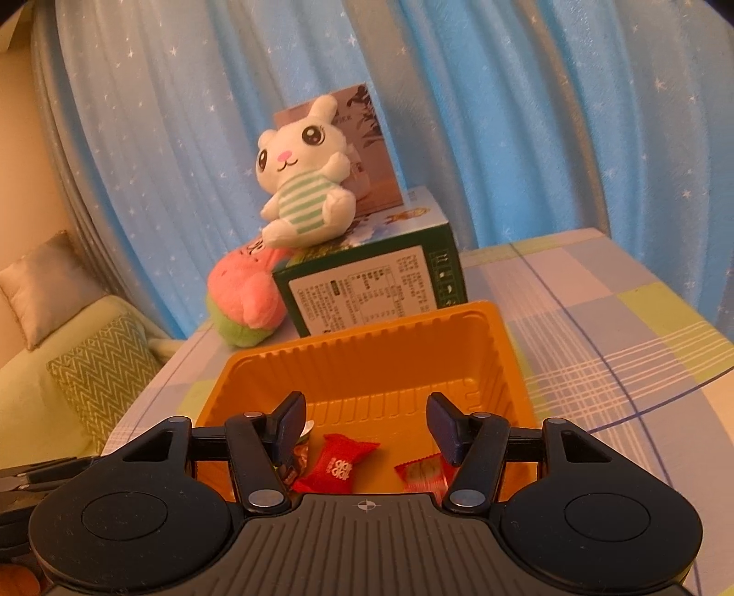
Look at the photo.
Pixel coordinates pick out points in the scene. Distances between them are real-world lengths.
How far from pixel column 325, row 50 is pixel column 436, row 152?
~33.3cm
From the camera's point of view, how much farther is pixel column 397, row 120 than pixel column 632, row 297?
~19.2cm
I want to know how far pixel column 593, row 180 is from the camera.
~45.1cm
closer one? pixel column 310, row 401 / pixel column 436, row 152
Pixel column 310, row 401
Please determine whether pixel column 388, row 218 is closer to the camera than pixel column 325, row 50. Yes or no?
Yes
